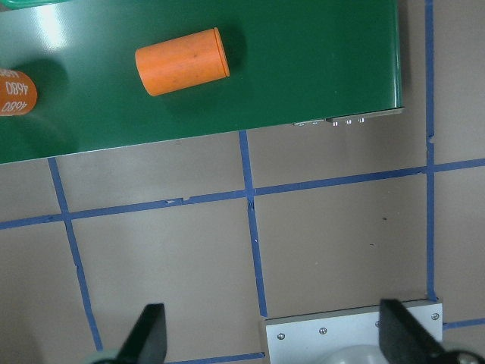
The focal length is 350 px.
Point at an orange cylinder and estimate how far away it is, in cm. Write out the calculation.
Location: (187, 61)
Endpoints: (139, 74), (223, 51)
Span in the image = √((223 - 139)² + (74 - 51)²) = 87 px
Physical span ≈ 8.3 cm
Distance = focal length × physical span / span in the image = 350 × 8.3 / 87 = 33.4 cm
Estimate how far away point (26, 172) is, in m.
0.45
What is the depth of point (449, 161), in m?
0.46
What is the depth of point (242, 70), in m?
0.36
